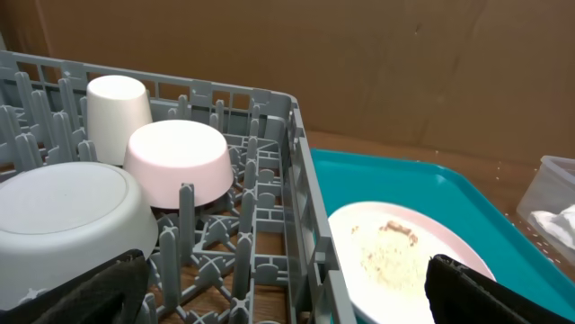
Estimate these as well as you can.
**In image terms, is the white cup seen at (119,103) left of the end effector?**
yes

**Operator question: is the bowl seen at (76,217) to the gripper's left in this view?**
yes

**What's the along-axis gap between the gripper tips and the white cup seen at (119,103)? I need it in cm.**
Around 23 centimeters forward.

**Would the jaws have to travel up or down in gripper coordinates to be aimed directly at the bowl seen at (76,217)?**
Go down.

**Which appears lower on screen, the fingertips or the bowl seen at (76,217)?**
The fingertips are lower in the photo.

